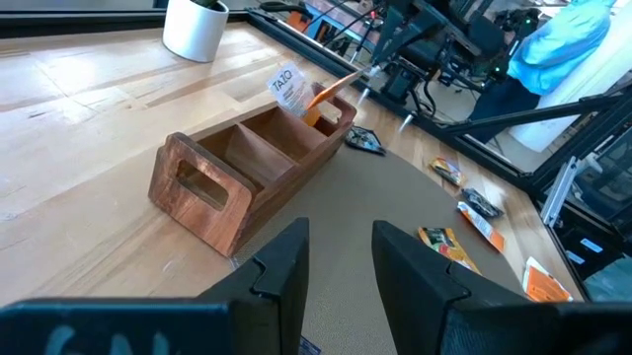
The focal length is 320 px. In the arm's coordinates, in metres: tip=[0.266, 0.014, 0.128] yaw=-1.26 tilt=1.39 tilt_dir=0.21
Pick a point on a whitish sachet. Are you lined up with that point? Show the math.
Whitish sachet: at (285, 87)
Spot straight below the gripper: below the picture
Gap right in the picture ≈ -0.029 m
Gap up in the picture ≈ 0.268 m
Picture right, in the arm's axes = (cos(yaw), sin(yaw)) = (cos(-1.26), sin(-1.26)) = (0.306, -0.952)
Picture up, in the arm's axes = (-sin(yaw), cos(yaw)) = (0.952, 0.306)
Move = gap right · picture right + gap up · picture up = -0.029 · (0.306, -0.952) + 0.268 · (0.952, 0.306) = (0.246, 0.110) m
Goal = tip + move = (0.266, 0.014) + (0.246, 0.110) = (0.512, 0.124) m
Distance to move = √(0.246² + 0.110²) = 0.269 m
Lined up (within 0.02 m)? 0.269 ≥ 0.02, so no
